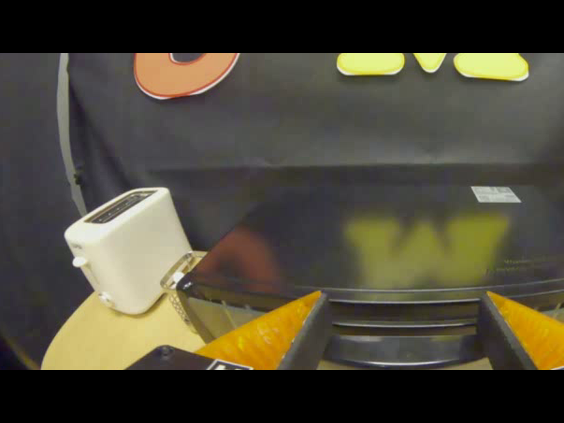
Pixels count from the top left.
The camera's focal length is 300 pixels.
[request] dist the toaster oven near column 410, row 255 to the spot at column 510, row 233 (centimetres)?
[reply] Close to 9.3 centimetres.
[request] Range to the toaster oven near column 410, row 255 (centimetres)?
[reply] I'd say 20.1 centimetres.
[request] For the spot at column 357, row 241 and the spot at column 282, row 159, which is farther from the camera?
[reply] The spot at column 282, row 159 is deeper.
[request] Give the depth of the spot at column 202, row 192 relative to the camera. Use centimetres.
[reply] I'd estimate 60.5 centimetres.
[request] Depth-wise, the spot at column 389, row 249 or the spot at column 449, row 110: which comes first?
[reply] the spot at column 389, row 249
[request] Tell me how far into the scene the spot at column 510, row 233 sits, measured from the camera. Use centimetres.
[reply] Somewhere near 19.4 centimetres.
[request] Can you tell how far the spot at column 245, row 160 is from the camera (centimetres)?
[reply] About 55.8 centimetres.
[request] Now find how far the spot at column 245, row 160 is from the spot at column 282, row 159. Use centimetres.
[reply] That's roughly 7.3 centimetres.
